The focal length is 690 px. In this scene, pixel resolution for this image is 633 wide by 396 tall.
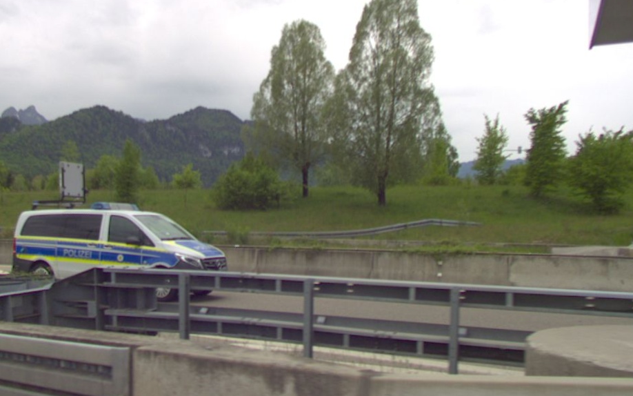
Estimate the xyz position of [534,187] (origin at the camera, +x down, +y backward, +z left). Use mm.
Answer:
(-582, -49293, -14415)

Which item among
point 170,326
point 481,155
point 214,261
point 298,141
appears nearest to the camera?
point 170,326

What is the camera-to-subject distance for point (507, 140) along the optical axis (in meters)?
59.2

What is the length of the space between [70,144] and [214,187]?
2865 centimetres

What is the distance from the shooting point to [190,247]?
14.1m

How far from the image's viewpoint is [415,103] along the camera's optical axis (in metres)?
44.9

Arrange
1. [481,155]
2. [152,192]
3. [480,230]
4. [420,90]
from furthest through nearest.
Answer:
[152,192], [481,155], [420,90], [480,230]

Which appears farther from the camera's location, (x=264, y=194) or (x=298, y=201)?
(x=298, y=201)

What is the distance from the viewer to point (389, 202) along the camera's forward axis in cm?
4809

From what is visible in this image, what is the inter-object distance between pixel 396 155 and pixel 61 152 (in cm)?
4193

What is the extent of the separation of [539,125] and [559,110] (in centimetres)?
156

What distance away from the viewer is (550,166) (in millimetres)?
48536

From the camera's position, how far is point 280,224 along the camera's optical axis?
44102 mm

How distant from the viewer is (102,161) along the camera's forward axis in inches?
2159

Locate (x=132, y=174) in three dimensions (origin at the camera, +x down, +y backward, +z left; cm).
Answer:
(-175, -5080, 1397)

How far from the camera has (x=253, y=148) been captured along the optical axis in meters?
52.1

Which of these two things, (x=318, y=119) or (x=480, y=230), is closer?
(x=480, y=230)

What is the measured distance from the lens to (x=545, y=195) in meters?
50.0

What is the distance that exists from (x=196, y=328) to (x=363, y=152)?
40.9 metres

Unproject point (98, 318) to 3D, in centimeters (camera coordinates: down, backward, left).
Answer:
(129, -732, 240)

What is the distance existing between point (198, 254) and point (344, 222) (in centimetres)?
2977

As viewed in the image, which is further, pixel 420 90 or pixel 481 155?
pixel 481 155

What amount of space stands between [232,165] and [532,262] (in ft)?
111
